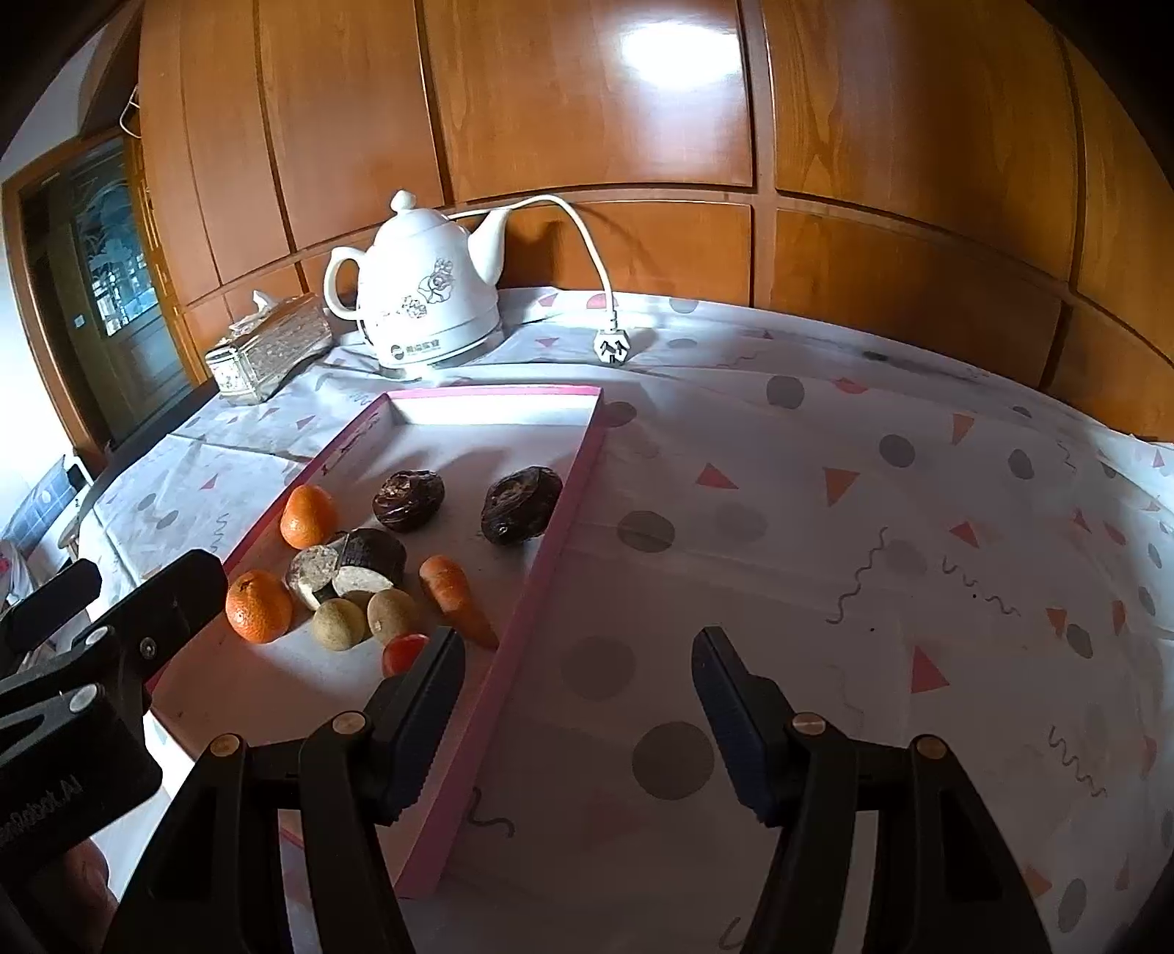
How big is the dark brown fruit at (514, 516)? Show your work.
True size ≈ 4.3 cm
Edge pixels: (504, 544), (534, 466)
Apparent size = sqrt((534 - 504)^2 + (544 - 466)^2) = 84 px
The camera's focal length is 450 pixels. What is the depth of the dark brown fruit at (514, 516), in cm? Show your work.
Distance from the camera = focal length * true size / apparent size = 450 * 4.3 / 84 = 23.0 cm
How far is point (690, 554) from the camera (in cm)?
22.5
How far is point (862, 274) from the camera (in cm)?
35.2
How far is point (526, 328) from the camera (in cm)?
49.1
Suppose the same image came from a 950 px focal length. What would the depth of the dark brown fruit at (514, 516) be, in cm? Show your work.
Distance from the camera = focal length * true size / apparent size = 950 * 4.3 / 84 = 48.6 cm
